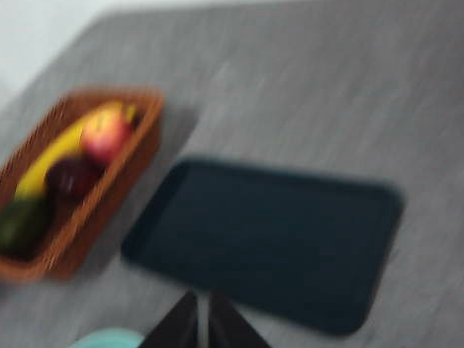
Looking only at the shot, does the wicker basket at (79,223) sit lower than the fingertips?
no
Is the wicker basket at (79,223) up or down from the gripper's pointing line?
down
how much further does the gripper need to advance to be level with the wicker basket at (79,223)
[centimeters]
32.8 cm
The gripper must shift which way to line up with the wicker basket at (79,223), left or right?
left
